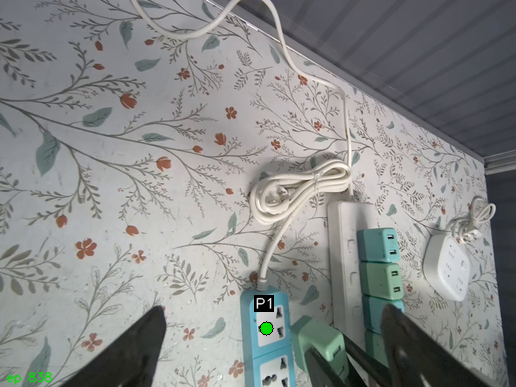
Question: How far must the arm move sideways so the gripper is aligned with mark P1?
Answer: 5 mm to the left.

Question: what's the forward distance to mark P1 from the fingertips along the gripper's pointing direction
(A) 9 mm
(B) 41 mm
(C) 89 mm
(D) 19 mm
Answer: C

